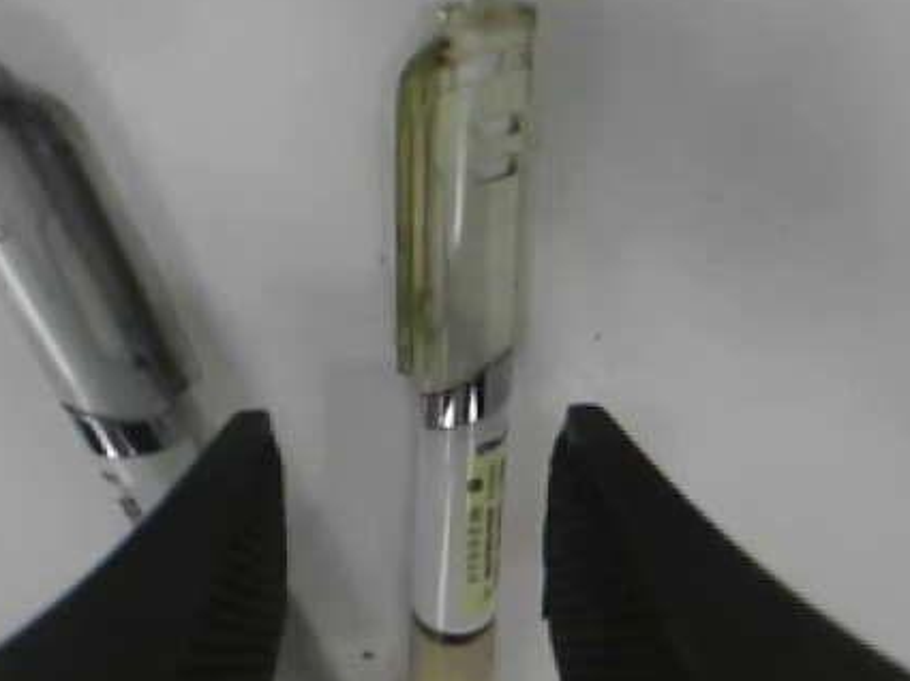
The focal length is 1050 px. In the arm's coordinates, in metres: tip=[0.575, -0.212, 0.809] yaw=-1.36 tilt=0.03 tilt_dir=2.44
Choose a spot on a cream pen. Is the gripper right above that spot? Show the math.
Cream pen: pixel (459, 390)
Spot straight below the gripper: (410, 377)
Offset right in the picture ≈ 0.006 m
Offset up in the picture ≈ -0.001 m
Picture right, in the arm's axes = (cos(yaw), sin(yaw)) = (cos(-1.36), sin(-1.36)) = (0.209, -0.978)
Picture up, in the arm's axes = (-sin(yaw), cos(yaw)) = (0.978, 0.209)
Move = offset right × picture right + offset up × picture up = 0.006 × (0.209, -0.978) + (-0.001) × (0.978, 0.209) = (0.000, -0.006) m
Target = tip + move = (0.575, -0.212) + (0.000, -0.006) = (0.575, -0.218) m
Distance to move = √(0.000² + (-0.006)²) = 0.006 m
Lined up (within 0.02 m)? 0.006 < 0.02, so yes
